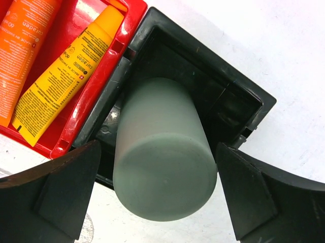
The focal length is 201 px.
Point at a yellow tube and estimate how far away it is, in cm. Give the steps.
Pixel: (66, 81)
Edge pixels: (19, 131), (117, 10)
Apparent size = sqrt((117 - 19)**2 + (131 - 10)**2) = 156 px
Physical size ~ 14.6 cm
Depth = focal length * physical size / apparent size = 201 * 14.6 / 156 = 18.8 cm
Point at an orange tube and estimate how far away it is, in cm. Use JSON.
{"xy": [23, 45], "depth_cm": 17.0}
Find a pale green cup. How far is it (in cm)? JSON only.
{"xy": [162, 168], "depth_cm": 10.9}
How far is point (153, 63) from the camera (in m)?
0.214
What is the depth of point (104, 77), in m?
0.145
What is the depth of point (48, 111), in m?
0.184
